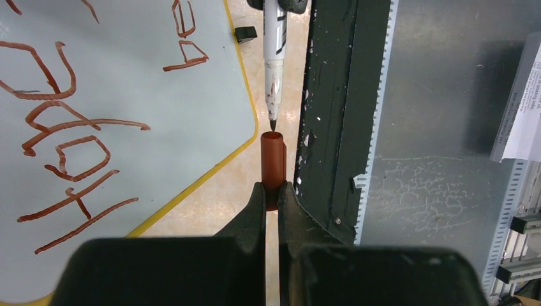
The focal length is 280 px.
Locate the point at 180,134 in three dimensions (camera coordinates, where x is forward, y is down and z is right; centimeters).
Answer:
(22.9, -1.5, -7.9)

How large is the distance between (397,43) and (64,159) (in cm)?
42.6

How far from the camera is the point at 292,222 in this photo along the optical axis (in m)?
0.089

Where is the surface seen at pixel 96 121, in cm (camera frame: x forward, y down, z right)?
(16.7, -1.9, -10.9)

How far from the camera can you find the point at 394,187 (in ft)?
1.527

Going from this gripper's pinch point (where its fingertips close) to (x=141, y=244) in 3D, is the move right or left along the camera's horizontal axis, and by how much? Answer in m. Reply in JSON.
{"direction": "left", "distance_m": 0.016}

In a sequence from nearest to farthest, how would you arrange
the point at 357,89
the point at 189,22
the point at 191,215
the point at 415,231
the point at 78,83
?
the point at 78,83, the point at 189,22, the point at 191,215, the point at 357,89, the point at 415,231

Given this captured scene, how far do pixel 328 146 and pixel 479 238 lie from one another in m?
0.421

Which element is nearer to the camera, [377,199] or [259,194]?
[259,194]

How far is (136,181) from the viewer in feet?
0.617

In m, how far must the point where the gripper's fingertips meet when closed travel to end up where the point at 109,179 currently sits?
0.106

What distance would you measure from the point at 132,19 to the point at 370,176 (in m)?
0.381

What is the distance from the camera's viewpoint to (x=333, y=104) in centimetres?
39.9

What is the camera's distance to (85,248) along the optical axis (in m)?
0.034

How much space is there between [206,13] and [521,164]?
65.7 cm

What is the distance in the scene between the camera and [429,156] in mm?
473

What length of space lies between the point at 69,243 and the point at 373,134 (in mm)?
393

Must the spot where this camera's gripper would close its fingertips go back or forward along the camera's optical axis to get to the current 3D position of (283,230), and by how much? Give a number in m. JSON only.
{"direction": "back", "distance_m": 0.066}

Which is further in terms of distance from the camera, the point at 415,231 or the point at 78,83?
the point at 415,231

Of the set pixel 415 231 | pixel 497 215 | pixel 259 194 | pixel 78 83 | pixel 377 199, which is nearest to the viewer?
pixel 259 194

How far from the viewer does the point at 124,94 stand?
0.185 metres

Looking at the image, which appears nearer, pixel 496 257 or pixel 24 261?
pixel 24 261

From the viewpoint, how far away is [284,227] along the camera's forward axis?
8.6cm

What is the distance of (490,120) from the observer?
501mm

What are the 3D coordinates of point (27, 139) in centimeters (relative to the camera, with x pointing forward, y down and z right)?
(13.6, -0.7, -12.3)

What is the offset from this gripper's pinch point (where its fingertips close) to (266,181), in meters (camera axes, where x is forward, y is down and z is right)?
(-0.011, -0.005, -0.004)

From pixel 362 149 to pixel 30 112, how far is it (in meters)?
0.389
